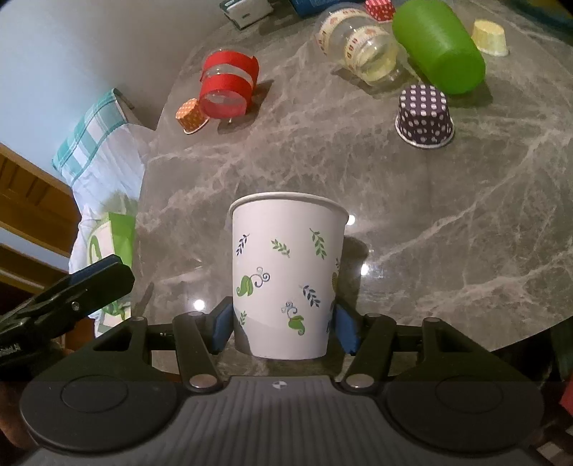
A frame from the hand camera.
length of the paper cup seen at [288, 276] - 75 millimeters.
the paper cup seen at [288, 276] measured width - 51 millimeters.
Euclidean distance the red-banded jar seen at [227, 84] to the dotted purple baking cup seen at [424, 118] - 193 millimeters.
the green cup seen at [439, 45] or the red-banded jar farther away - The red-banded jar.
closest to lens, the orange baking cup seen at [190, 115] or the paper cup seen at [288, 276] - The paper cup.
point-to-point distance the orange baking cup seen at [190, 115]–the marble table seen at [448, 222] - 310 millimeters.
